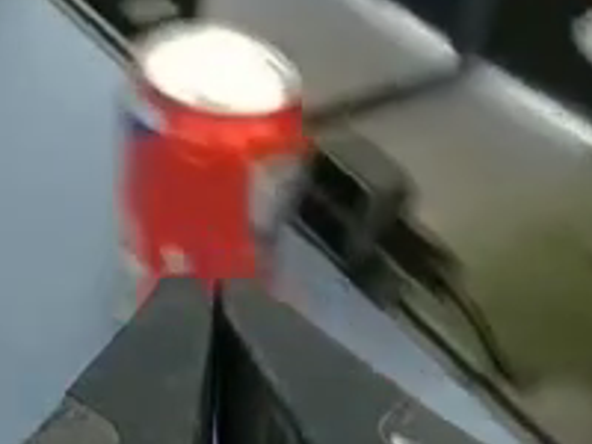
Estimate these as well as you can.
**Question:** From this vantage point, how far off is the red can (centimeters)? Answer none if you can't see it.
**Answer:** Roughly 33.6 centimetres.

**Question:** What distance is the spot at (250, 300) from the camera at (centimeters)?
**Answer:** 10.0 centimetres.

**Question:** Compared with the spot at (270, 256), is the spot at (111, 398) farther from the camera? Return a boolean.
**Answer:** False

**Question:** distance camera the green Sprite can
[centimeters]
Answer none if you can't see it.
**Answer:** none

